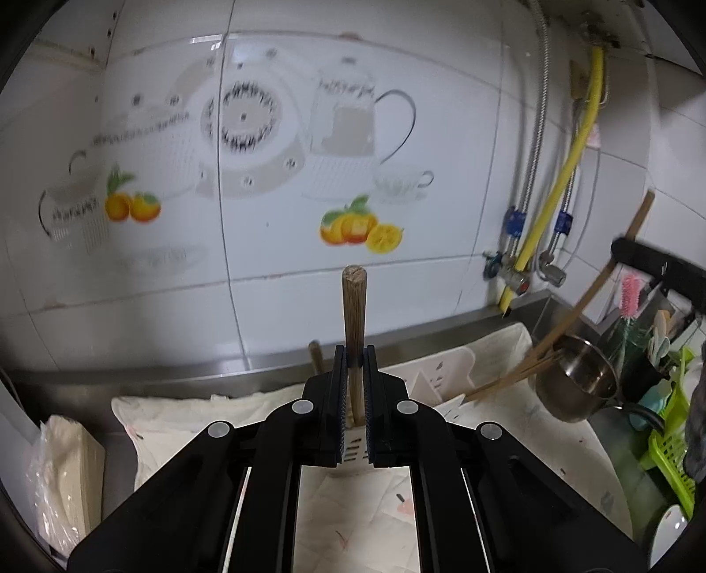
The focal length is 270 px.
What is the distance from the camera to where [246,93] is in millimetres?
179

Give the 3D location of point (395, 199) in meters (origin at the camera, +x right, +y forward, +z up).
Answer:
(0.043, 0.289, 0.095)

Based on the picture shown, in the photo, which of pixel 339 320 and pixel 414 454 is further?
pixel 339 320

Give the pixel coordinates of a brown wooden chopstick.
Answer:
[354, 308]

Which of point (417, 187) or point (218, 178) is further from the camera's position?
point (417, 187)

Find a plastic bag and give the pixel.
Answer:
[58,476]

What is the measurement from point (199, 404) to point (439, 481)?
1.045ft

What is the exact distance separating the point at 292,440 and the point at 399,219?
27.7 cm

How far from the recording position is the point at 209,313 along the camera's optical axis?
272 mm

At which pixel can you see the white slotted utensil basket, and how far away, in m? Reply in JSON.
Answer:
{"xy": [441, 377], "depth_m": 0.336}

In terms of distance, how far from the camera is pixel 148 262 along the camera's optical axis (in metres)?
0.215

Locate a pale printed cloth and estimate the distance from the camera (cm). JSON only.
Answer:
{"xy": [199, 422], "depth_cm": 27.2}

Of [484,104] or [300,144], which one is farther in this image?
[484,104]

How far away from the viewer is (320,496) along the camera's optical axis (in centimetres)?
26.0

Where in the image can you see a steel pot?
(577,383)

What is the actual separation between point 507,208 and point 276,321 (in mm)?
367

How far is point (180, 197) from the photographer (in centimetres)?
20.3

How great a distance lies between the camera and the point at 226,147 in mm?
198

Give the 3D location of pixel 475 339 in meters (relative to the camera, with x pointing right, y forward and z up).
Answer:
(0.217, 0.453, -0.099)

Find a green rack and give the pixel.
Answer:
(670, 445)

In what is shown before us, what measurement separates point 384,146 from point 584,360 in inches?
22.88

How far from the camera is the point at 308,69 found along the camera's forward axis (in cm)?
18.6

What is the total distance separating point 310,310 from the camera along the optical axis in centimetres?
32.2
